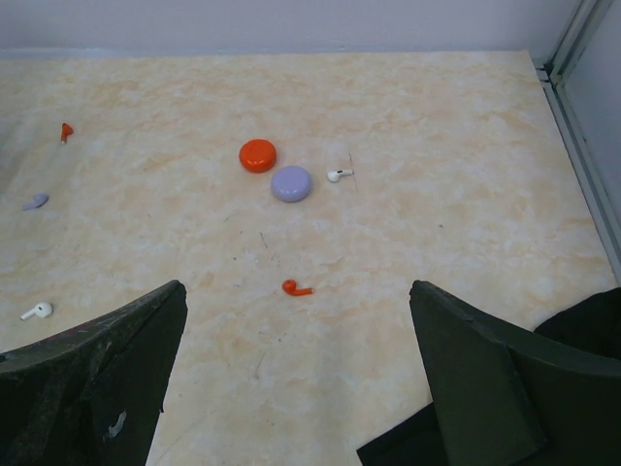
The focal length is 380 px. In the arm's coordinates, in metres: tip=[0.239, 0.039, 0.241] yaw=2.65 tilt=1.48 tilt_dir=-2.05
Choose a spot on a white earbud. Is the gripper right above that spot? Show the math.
White earbud: pixel (42, 310)
Going straight down, the gripper lands at: (322, 406)
Offset right in the picture ≈ -0.298 m
Offset up in the picture ≈ 0.095 m
Picture right, in the arm's axes = (cos(yaw), sin(yaw)) = (cos(2.65), sin(2.65)) = (-0.882, 0.472)
Picture up, in the arm's axes = (-sin(yaw), cos(yaw)) = (-0.472, -0.882)
Move = offset right * picture right + offset up * picture up = -0.298 * (-0.882, 0.472) + 0.095 * (-0.472, -0.882) = (0.218, -0.224) m
Target = tip + move = (0.239, 0.039) + (0.218, -0.224) = (0.457, -0.185) m
Length of the move = sqrt(0.218^2 + (-0.224)^2) = 0.313 m
Lined up (within 0.02 m)? 0.313 >= 0.02, so no
